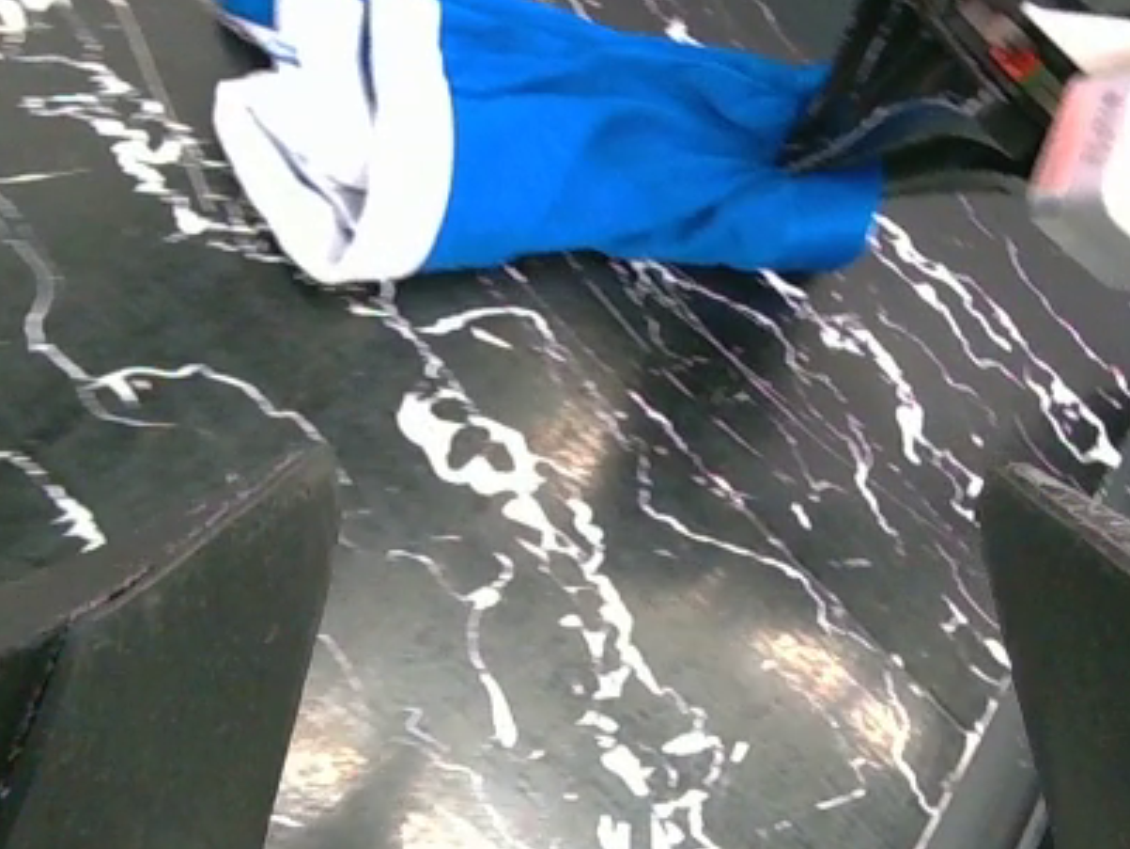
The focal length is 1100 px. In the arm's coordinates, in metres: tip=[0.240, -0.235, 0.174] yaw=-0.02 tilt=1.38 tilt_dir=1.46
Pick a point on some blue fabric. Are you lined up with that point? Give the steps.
Blue fabric: at (607, 142)
Going straight down, the gripper lands at: (398, 699)
Offset right in the image ≈ 0.039 m
Offset up in the image ≈ 0.170 m
Image right, in the arm's axes = (cos(yaw), sin(yaw)) = (cos(-0.02), sin(-0.02)) = (1.000, -0.020)
Image up, in the arm's axes = (-sin(yaw), cos(yaw)) = (0.020, 1.000)
Move = offset right · image right + offset up · image up = 0.039 · (1.000, -0.020) + 0.170 · (0.020, 1.000) = (0.042, 0.169) m
Target = tip + move = (0.240, -0.235) + (0.042, 0.169) = (0.282, -0.066) m
Distance to move = √(0.042² + 0.169²) = 0.174 m
Lined up (within 0.02 m)? 0.174 ≥ 0.02, so no
